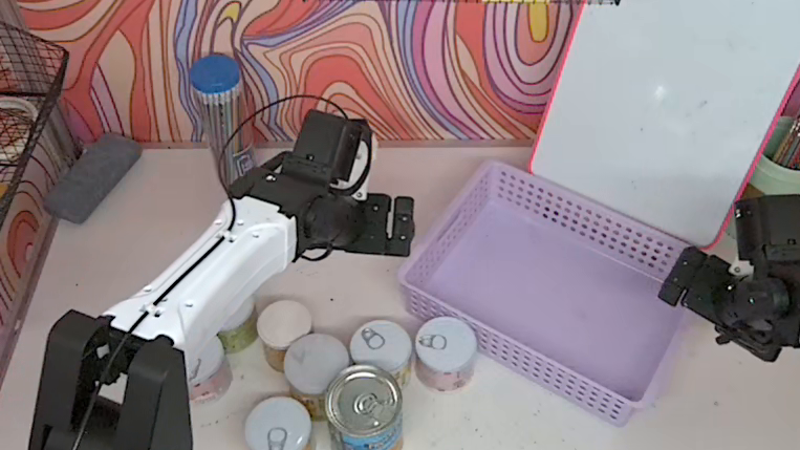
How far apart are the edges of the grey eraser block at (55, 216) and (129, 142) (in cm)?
15.8
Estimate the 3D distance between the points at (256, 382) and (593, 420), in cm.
41.9
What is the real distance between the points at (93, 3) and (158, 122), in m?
0.222
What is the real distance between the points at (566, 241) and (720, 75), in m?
0.307
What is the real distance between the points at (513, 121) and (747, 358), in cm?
54.3
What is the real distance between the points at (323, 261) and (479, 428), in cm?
30.0
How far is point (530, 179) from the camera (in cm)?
109.5
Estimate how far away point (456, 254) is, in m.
1.078
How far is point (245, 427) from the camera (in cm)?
87.1
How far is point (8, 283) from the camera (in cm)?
109.4
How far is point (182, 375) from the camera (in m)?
0.496
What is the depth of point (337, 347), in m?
0.913
